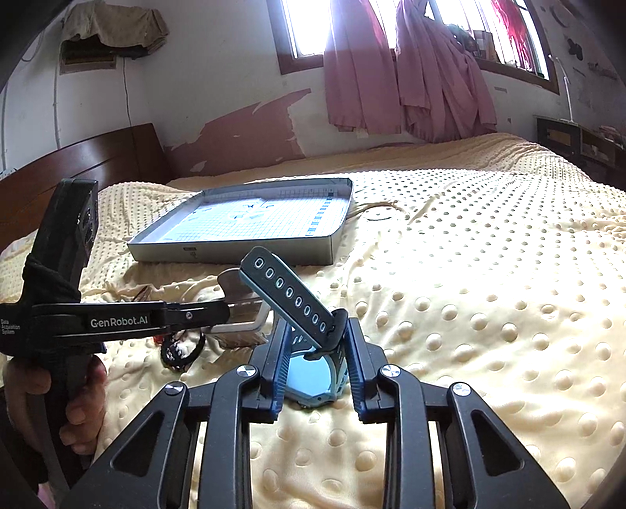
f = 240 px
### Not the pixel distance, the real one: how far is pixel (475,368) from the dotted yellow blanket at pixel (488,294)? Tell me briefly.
Around 5.4 centimetres, point to point.

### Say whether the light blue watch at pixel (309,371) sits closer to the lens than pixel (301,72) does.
yes

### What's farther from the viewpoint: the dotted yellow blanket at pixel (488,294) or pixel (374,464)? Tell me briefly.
The dotted yellow blanket at pixel (488,294).

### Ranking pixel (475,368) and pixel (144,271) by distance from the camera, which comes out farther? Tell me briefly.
Pixel (144,271) is deeper.

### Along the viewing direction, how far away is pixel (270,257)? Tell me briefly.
I'd say 9.4 centimetres.

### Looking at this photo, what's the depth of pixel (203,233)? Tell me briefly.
Its depth is about 36.1 centimetres.

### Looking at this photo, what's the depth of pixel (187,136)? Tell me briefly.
About 115.1 centimetres.

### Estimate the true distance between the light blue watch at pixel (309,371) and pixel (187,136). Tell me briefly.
Roughly 151.1 centimetres.

